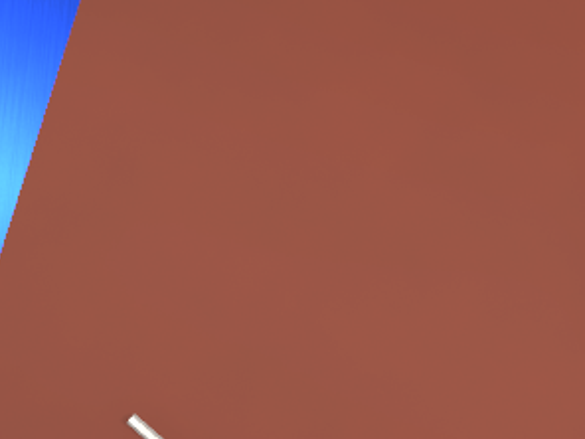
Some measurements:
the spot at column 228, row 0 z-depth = 21.0 cm.
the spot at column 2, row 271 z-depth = 17.4 cm.
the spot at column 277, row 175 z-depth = 19.6 cm.
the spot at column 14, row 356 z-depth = 16.9 cm.
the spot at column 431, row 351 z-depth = 18.9 cm.
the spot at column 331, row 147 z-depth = 20.2 cm.
